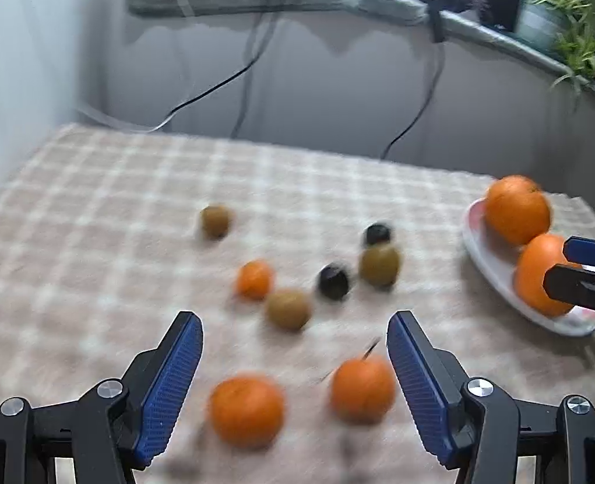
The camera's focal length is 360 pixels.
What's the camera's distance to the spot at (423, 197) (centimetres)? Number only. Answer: 37.7
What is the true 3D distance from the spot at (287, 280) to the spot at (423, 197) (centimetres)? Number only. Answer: 20.3
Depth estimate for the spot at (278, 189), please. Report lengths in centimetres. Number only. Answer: 33.7
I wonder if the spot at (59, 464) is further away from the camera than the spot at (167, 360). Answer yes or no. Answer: yes
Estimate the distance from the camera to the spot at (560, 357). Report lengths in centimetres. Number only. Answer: 23.5
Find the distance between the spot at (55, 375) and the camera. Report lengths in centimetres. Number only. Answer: 16.3
